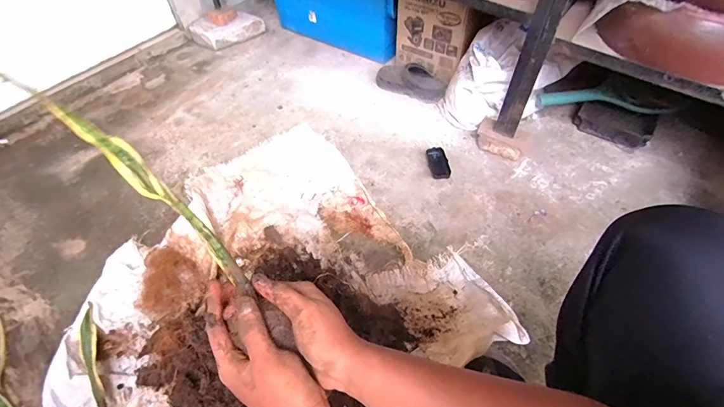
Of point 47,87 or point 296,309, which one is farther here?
point 47,87

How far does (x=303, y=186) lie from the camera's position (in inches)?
40.26

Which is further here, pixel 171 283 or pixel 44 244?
pixel 44 244

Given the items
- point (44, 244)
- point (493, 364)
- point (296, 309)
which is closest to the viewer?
point (296, 309)

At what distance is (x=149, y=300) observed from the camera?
0.808 meters

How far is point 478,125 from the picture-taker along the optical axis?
110.4cm

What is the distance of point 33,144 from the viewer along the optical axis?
1.157 meters

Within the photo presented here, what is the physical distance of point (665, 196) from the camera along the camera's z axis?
3.114ft

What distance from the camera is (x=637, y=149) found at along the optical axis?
1.022m

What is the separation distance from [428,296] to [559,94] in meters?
0.728

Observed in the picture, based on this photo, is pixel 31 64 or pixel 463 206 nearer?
pixel 463 206

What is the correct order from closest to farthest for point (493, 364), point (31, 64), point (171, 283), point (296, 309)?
1. point (296, 309)
2. point (493, 364)
3. point (171, 283)
4. point (31, 64)

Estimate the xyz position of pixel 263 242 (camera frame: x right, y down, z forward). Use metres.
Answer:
(-0.239, 0.095, 0.929)

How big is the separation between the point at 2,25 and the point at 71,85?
0.226 m

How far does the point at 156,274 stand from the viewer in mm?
832

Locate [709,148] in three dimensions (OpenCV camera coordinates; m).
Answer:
(0.876, -0.138, 0.966)

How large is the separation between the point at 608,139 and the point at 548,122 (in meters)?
0.159

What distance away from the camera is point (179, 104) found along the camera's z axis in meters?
1.282

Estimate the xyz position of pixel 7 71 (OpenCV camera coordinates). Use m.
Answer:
(-1.083, -0.402, 1.169)

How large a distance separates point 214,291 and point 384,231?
57.2cm

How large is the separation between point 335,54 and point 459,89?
0.557 metres

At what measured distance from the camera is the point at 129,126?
1249mm

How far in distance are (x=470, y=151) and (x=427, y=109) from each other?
0.212 m
